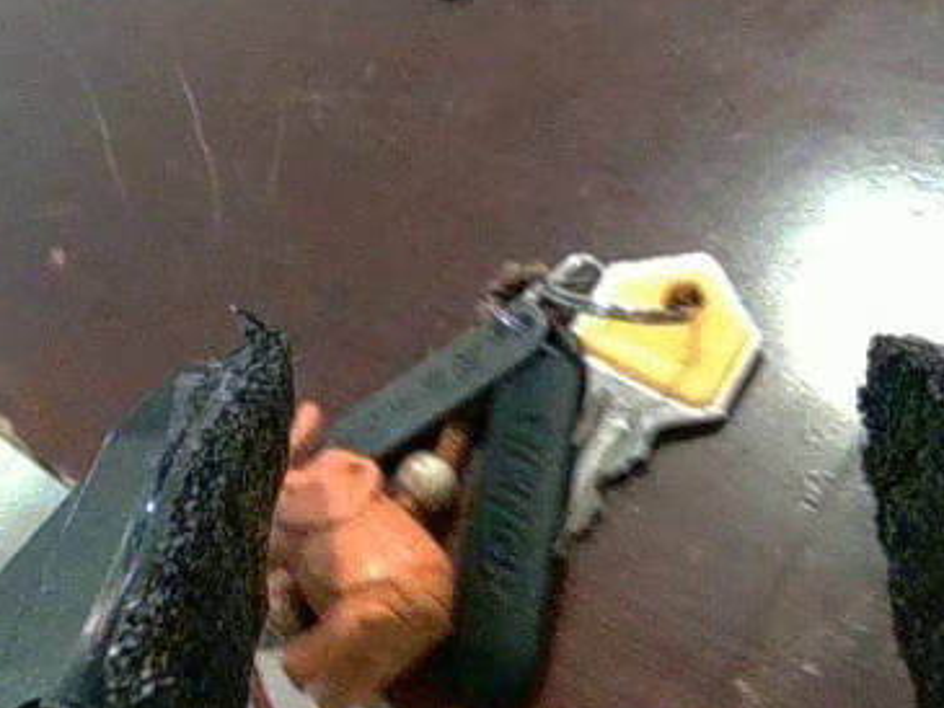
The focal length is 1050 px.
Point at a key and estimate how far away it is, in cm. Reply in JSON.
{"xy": [658, 378], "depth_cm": 13.2}
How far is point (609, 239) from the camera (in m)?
0.151
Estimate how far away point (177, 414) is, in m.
0.088
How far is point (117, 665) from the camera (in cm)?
6.8
